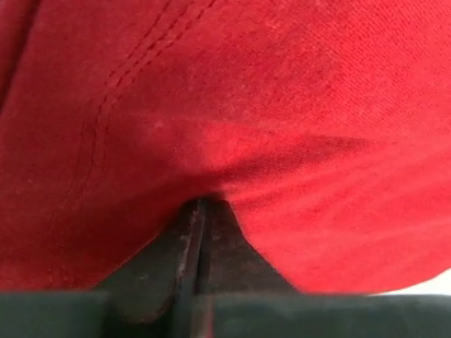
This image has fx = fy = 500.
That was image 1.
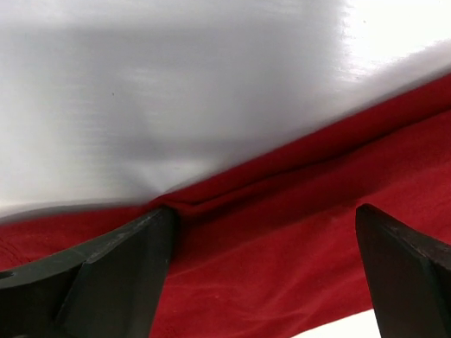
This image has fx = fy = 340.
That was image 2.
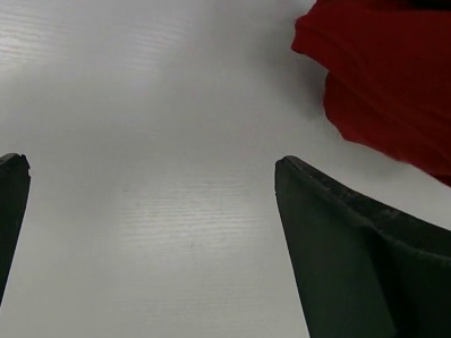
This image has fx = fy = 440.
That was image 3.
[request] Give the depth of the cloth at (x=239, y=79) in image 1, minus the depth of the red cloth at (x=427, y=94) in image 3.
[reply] -121 mm
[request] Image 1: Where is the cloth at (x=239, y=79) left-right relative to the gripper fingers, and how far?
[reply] 8 mm right
